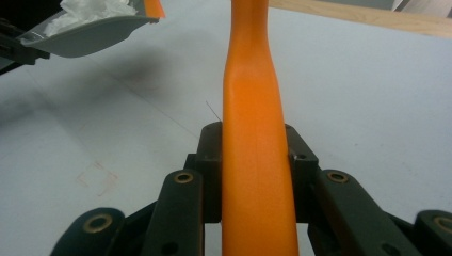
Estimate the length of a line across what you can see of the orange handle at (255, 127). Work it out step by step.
True span ≈ 2.2 cm
Edge pixels: (223, 129), (284, 127)
Span in pixels = √((284 − 223)² + (129 − 127)²) = 61 px
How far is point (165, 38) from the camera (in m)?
0.42
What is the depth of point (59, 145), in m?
0.28
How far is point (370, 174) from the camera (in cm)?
19.2
